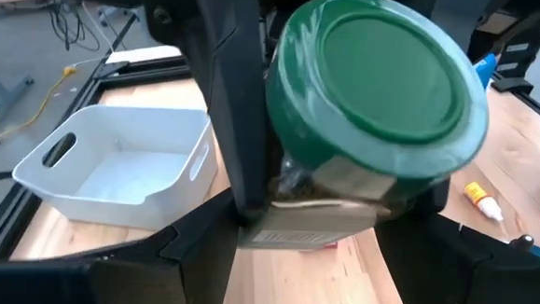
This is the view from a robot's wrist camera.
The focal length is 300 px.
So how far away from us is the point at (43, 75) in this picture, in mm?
roughly 2649 millimeters
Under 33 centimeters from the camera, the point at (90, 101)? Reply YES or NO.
NO
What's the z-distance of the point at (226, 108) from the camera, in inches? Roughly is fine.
roughly 3 inches
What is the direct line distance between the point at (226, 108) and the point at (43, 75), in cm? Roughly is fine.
roughly 330 centimeters
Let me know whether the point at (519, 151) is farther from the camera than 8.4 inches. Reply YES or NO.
YES
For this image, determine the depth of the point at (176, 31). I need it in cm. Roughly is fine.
roughly 10 centimeters
